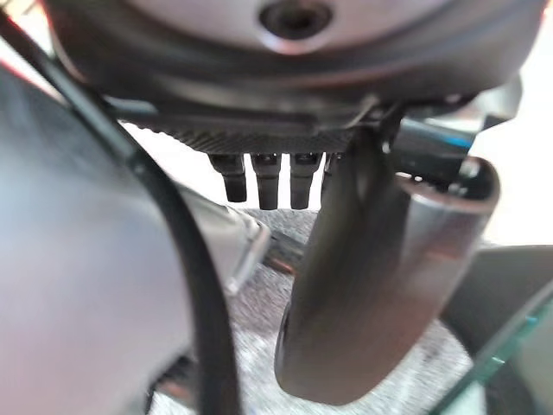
Measure the straight-line distance from pixel column 317, row 375 to pixel column 143, row 242.
a) 136 mm b) 95 mm
b

If you measured straight from pixel column 98, row 195 to pixel column 247, row 132 with a ruler, what would you get?
a) 108 mm b) 39 mm c) 77 mm d) 55 mm
c

Q: distance between pixel column 354, row 382 and pixel column 88, row 164?
a) 84 mm b) 125 mm c) 187 mm
b

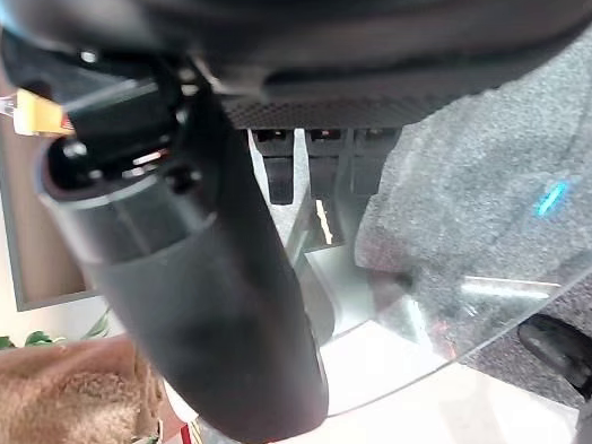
Measure the straight-line distance from pixel column 176, row 150 to pixel column 261, row 334.
a) 130 mm b) 47 mm c) 78 mm
b

If you measured straight from pixel column 365, row 137 to pixel column 194, row 251 with a ruler, what would you get?
a) 33 mm b) 7 mm c) 70 mm d) 15 mm
c

Q: distance between pixel column 196, row 287 and pixel column 322, row 31?
a) 11 mm b) 19 mm c) 31 mm d) 52 mm
d

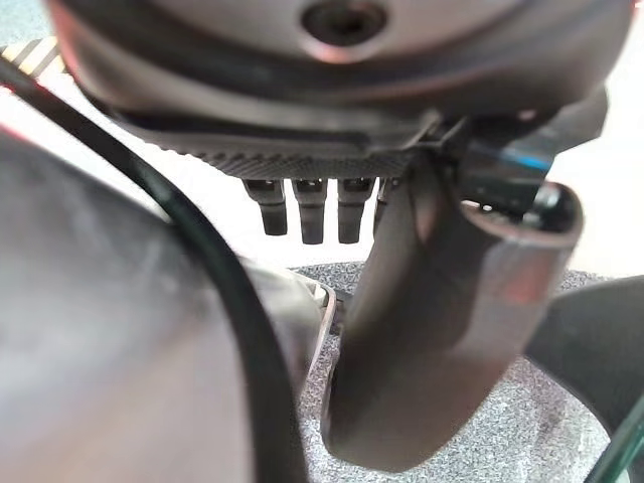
Measure the straight-line distance from pixel column 146, row 285 to pixel column 478, row 196.
a) 63 mm b) 222 mm c) 119 mm
c

If you measured straight from pixel column 12, row 303 to pixel column 359, row 338 with a ruler, what would you get?
a) 109 mm b) 234 mm c) 74 mm d) 160 mm
a

Q: distance between pixel column 17, row 393 and pixel column 454, row 457?
a) 418 mm b) 291 mm c) 860 mm d) 600 mm
d

